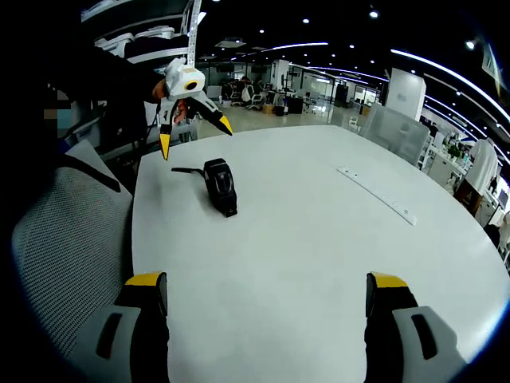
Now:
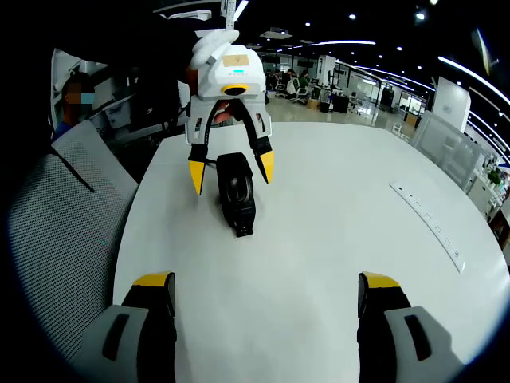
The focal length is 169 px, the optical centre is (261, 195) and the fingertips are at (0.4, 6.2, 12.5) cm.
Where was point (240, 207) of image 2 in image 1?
[226, 195]
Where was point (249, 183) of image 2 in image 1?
[230, 177]
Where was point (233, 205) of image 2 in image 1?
[221, 194]
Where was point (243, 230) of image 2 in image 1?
[230, 211]
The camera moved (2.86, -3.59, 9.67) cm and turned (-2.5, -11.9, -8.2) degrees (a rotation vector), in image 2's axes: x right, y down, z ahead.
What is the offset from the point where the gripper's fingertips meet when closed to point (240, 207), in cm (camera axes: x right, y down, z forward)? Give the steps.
Match in image 1: (226, 195)
Lens distortion: small
Corrected for the turn = (226, 195) rotated by (2.5, 11.9, 8.2) degrees = (262, 185)
Parallax in x = 262 − 240 = 22 px
Pixels from centre = 262 − 261 = 1 px
Depth = (focal length × move right − pixels from centre × move ahead) / parallax = (169 × 2.86 − 1 × 9.67) / 22 = (483.34 − 9.67) / 22 = 473.67 / 22 = 21.5 cm
Right of the camera = (x − centre x) × depth / focal length = (240 − 261) × 21.5 / 169 = -2.7 cm
Down from the camera = (y − centre y) × depth / focal length = (207 − 195) × 21.5 / 169 = 1.5 cm
Offset = (right, down, depth) − fingertips = (-2.7, 1.5, 21.5) − (0.4, 6.2, 12.5) = (-3.1, -4.7, 9.0) cm
Between the fingers? no
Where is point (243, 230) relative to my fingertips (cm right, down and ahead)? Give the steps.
Match in image 1: (230, 211)
Lens distortion: small
Corrected for the turn = (230, 211) rotated by (2.5, 11.9, 8.2) degrees = (264, 201)
Parallax in y = 201 − 230 = -29 px
Pixels from centre = 201 − 195 = 6 px
Depth = (focal length × move down − pixels from centre × move ahead) / parallax = (169 × (-3.59) − 6 × 9.67) / (-29) = (-606.71 − 58.02) / (-29) = -664.73 / (-29) = 22.9 cm
Right of the camera = (x − centre x) × depth / focal length = (243 − 261) × 22.9 / 169 = -2.4 cm
Down from the camera = (y − centre y) × depth / focal length = (230 − 195) × 22.9 / 169 = 4.7 cm
Offset = (right, down, depth) − fingertips = (-2.4, 4.7, 22.9) − (0.4, 6.2, 12.5) = (-2.8, -1.5, 10.4) cm
Between the fingers? no
